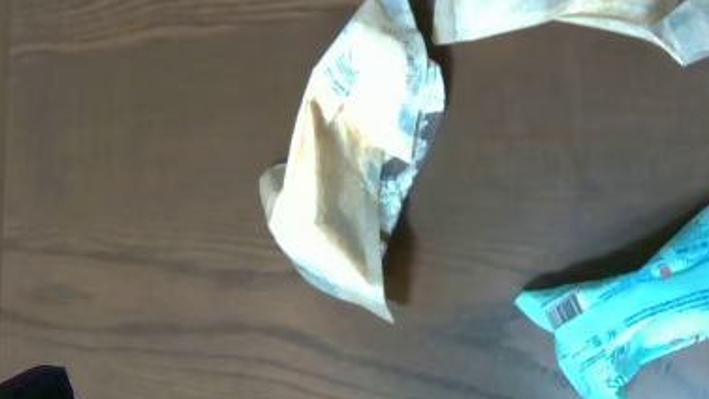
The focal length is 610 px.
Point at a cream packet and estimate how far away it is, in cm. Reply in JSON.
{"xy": [369, 117], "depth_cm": 39.2}
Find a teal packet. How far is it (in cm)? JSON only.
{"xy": [700, 296], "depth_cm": 29.8}
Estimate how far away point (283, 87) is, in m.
0.462
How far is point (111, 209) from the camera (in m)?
0.543
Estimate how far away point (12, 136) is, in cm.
61.3
